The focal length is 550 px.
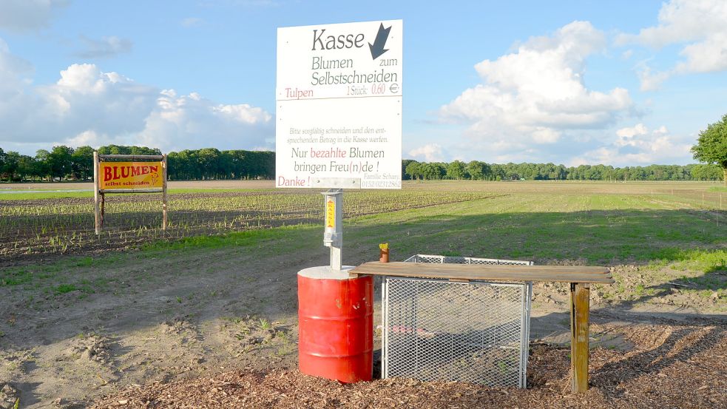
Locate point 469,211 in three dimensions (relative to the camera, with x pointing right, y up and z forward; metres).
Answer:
(6.66, -0.42, 34.47)

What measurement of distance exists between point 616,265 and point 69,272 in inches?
504

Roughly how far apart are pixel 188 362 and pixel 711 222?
28.6m

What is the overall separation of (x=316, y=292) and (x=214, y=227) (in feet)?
56.6

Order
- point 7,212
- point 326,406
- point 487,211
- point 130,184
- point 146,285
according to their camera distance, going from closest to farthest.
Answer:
point 326,406 → point 146,285 → point 130,184 → point 7,212 → point 487,211

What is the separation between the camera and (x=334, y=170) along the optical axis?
6.20 meters

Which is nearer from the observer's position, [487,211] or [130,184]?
[130,184]

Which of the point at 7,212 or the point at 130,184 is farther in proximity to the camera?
the point at 7,212

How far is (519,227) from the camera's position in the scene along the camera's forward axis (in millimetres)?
23250

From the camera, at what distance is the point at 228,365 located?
6.41 meters

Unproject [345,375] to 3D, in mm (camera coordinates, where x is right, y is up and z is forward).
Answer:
(-184, -1771, 5711)

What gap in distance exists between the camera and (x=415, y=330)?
6.31 meters

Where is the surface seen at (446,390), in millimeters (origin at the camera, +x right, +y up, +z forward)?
(817, -1832, 5438)

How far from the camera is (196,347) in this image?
707 cm

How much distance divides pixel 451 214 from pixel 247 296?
22.1m

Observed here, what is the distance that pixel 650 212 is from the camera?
34.1 metres

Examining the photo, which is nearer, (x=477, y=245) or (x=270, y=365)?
(x=270, y=365)

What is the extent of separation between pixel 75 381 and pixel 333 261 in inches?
120

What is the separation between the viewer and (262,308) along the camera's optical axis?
918 centimetres

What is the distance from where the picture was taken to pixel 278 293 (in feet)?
33.4

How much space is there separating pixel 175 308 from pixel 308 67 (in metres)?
4.88

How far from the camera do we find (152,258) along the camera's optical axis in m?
14.0

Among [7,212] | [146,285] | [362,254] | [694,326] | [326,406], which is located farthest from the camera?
[7,212]
